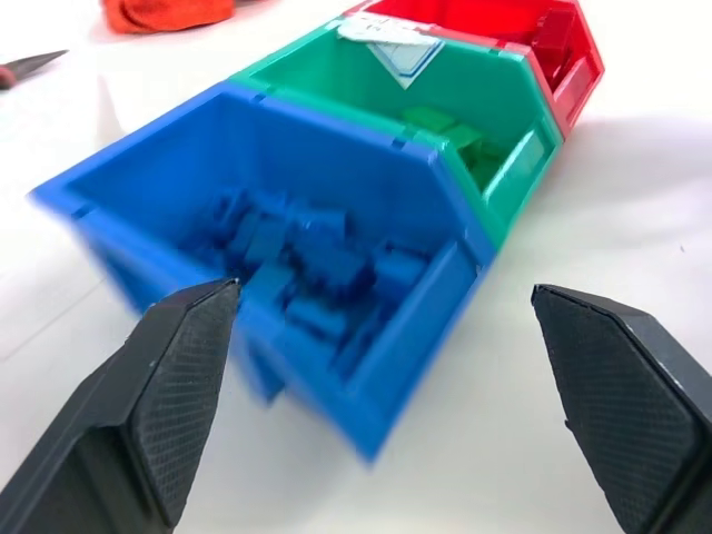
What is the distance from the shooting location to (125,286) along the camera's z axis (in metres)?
0.228

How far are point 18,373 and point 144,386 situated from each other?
231 mm

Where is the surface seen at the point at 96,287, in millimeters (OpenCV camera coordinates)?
(-158, 12, 265)

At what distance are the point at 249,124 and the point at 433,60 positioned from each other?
137 mm

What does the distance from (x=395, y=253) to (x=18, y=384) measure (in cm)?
20.8

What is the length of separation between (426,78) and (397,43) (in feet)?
0.101

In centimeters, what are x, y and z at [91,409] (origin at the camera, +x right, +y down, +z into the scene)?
(-3.5, 1.9, 5.7)

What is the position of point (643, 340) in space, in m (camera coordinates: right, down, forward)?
(0.045, 0.011, 0.068)

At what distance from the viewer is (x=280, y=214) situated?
0.254 meters

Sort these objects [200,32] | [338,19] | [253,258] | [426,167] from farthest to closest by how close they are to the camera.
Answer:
[200,32], [338,19], [253,258], [426,167]

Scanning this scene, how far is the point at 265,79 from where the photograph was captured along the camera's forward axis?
273 millimetres

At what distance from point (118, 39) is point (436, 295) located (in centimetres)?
57.2

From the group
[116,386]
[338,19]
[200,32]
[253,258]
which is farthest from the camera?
[200,32]

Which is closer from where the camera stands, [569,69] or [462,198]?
[462,198]

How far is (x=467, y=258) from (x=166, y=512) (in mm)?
171

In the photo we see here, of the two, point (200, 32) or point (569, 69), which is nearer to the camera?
point (569, 69)

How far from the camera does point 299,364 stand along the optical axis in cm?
14.9

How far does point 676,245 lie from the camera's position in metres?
0.259

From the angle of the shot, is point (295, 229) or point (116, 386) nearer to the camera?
point (116, 386)

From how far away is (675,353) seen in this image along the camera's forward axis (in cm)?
6.6

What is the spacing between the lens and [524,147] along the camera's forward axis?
260mm

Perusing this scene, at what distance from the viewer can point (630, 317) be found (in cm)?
7.4

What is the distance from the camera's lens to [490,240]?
217mm
